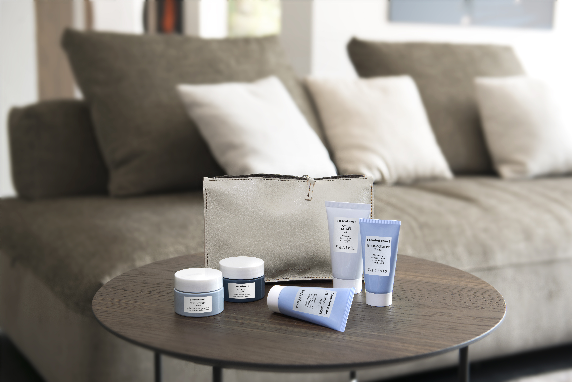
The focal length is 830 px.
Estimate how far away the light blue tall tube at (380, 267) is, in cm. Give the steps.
Endpoints: (380, 219), (374, 306)
Actual size: about 10.0 cm
Size in the image = sqrt((380 - 374)^2 + (306 - 219)^2) = 87 px
Depth = focal length * actual size / size in the image = 830 * 10.0 / 87 = 95.4 cm
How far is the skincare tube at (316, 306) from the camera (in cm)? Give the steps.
Endpoints: (270, 289), (349, 310)
Actual size: about 8.8 cm
Size in the image = sqrt((349 - 270)^2 + (310 - 289)^2) = 82 px
Depth = focal length * actual size / size in the image = 830 * 8.8 / 82 = 89.1 cm
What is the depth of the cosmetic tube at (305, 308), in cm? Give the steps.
Endpoints: (270, 289), (349, 310)
Actual size: about 8.8 cm
Size in the image = sqrt((349 - 270)^2 + (310 - 289)^2) = 82 px
Depth = focal length * actual size / size in the image = 830 * 8.8 / 82 = 89.1 cm
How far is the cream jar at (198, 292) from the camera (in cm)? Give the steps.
Endpoints: (174, 292), (223, 292)
Actual size: about 5.5 cm
Size in the image = 223 - 174 = 49 px
Depth = focal length * actual size / size in the image = 830 * 5.5 / 49 = 93.2 cm
